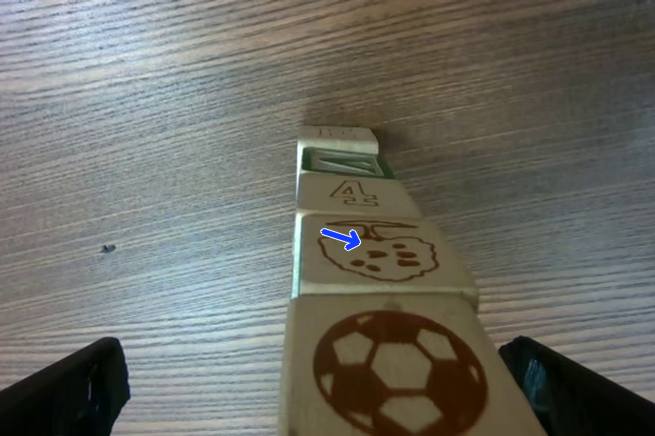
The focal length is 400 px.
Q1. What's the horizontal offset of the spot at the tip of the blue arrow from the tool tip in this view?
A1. Roughly 9 mm to the right for the spot at the tip of the blue arrow.

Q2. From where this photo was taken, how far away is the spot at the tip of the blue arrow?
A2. The spot at the tip of the blue arrow sits about 78 mm away.

